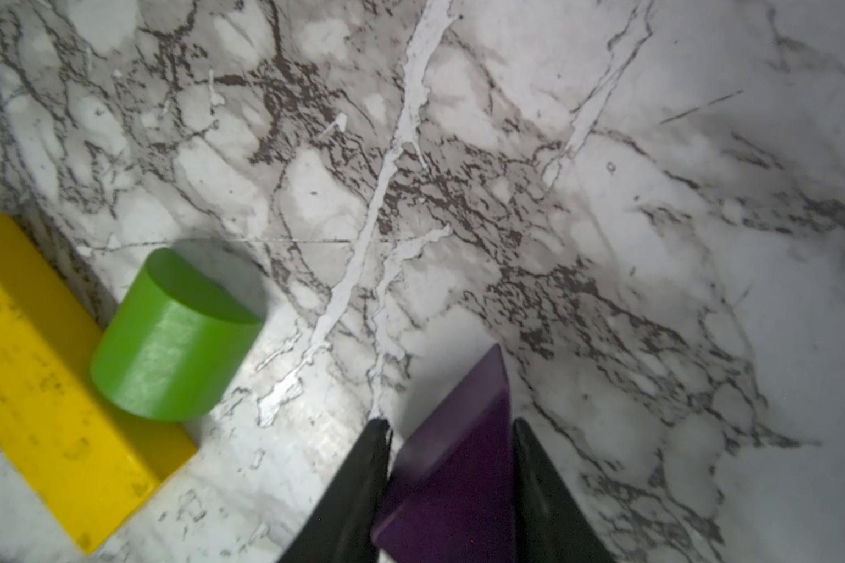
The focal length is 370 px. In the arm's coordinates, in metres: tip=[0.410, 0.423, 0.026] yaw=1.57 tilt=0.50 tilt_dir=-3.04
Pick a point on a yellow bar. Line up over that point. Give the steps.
Yellow bar: pixel (32, 360)
Going straight down, the gripper lands at: (451, 446)
Error right in the picture ≈ -0.110 m
Error up in the picture ≈ 0.020 m
Picture right, in the arm's axes = (cos(yaw), sin(yaw)) = (cos(1.57), sin(1.57)) = (0.001, 1.000)
Picture up, in the arm's axes = (-sin(yaw), cos(yaw)) = (-1.000, 0.001)
Move = error right × picture right + error up × picture up = -0.110 × (0.001, 1.000) + 0.020 × (-1.000, 0.001) = (-0.020, -0.110) m
Target = tip + move = (0.410, 0.423) + (-0.020, -0.110) = (0.390, 0.313) m
Length of the move = √((-0.020)² + (-0.110)²) = 0.112 m
Lined up already (within 0.02 m)? 0.112 ≥ 0.02, so no
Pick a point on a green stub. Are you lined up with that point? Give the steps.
Green stub: pixel (173, 337)
Going straight down, the gripper lands at: (451, 446)
Error right in the picture ≈ -0.069 m
Error up in the picture ≈ 0.027 m
Picture right, in the arm's axes = (cos(yaw), sin(yaw)) = (cos(1.57), sin(1.57)) = (0.001, 1.000)
Picture up, in the arm's axes = (-sin(yaw), cos(yaw)) = (-1.000, 0.001)
Move = error right × picture right + error up × picture up = -0.069 × (0.001, 1.000) + 0.027 × (-1.000, 0.001) = (-0.027, -0.069) m
Target = tip + move = (0.410, 0.423) + (-0.027, -0.069) = (0.383, 0.354) m
Length of the move = √((-0.027)² + (-0.069)²) = 0.074 m
Lined up (within 0.02 m)? 0.074 ≥ 0.02, so no
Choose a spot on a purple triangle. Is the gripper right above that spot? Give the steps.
Purple triangle: pixel (463, 473)
Going straight down, the gripper lands at: (451, 446)
Error right in the picture ≈ 0.003 m
Error up in the picture ≈ 0.006 m, after correcting for the viewing angle (in raw pixels, the point is below the landing spot)
Picture right, in the arm's axes = (cos(yaw), sin(yaw)) = (cos(1.57), sin(1.57)) = (0.001, 1.000)
Picture up, in the arm's axes = (-sin(yaw), cos(yaw)) = (-1.000, 0.001)
Move = error right × picture right + error up × picture up = 0.003 × (0.001, 1.000) + 0.006 × (-1.000, 0.001) = (-0.006, 0.003) m
Target = tip + move = (0.410, 0.423) + (-0.006, 0.003) = (0.404, 0.426) m
Length of the move = √((-0.006)² + 0.003²) = 0.007 m
Lined up (within 0.02 m)? 0.007 < 0.02, so yes
